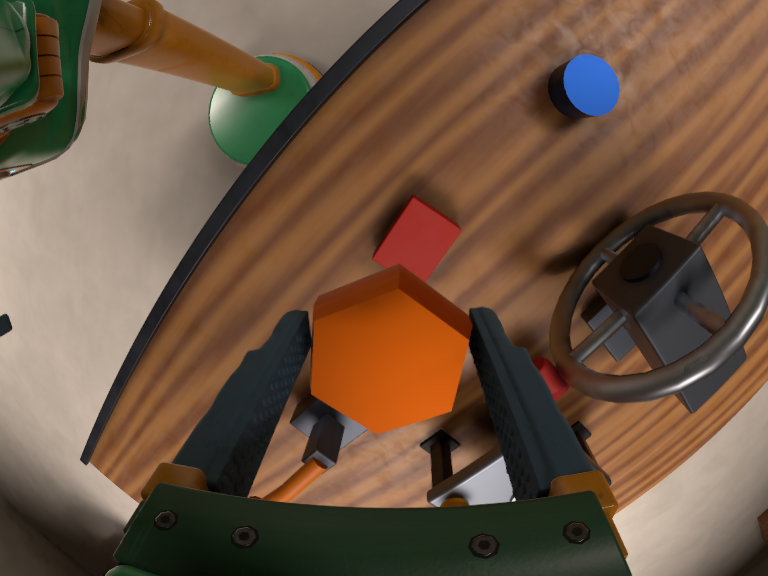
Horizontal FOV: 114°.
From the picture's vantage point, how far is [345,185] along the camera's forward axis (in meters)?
0.478

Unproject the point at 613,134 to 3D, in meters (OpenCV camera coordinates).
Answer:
(0.307, -0.205, 0.427)

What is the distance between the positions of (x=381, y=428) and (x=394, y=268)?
6.5cm

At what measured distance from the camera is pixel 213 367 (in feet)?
1.923

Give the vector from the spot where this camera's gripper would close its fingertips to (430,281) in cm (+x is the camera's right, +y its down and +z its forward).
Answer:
(6.0, -2.5, 34.6)

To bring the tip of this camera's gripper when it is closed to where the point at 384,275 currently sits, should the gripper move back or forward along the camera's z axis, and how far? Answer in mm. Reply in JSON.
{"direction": "back", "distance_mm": 26}

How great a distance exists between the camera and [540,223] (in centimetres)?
47.7

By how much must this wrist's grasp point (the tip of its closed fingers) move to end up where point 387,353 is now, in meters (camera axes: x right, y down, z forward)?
(-0.001, 0.007, -0.029)

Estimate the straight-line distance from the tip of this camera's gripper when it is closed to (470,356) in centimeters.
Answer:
40.8

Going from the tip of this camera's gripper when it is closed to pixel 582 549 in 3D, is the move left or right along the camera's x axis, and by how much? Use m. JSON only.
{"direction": "right", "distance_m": 0.028}

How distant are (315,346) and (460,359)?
2.09 inches

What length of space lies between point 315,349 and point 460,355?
5.3 centimetres

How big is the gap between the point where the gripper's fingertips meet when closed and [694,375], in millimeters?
252

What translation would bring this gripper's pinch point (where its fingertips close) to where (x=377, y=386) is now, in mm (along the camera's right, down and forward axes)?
(-4, 20, -24)

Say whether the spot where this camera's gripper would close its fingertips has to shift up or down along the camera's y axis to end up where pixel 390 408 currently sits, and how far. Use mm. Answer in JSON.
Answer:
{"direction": "down", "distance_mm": 30}

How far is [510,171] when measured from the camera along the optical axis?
0.457 meters

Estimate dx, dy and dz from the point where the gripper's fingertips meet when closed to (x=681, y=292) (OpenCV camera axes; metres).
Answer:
(0.278, -0.013, 0.123)

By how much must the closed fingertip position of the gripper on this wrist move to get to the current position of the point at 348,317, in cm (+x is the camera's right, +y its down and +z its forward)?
(-1.4, -0.7, -3.4)

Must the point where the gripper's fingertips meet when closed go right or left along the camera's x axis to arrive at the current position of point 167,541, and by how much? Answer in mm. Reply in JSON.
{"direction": "left", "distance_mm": 37}

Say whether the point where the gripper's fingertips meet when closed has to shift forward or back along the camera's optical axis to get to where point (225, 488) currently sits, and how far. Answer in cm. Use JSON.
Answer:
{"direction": "back", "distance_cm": 9.2}
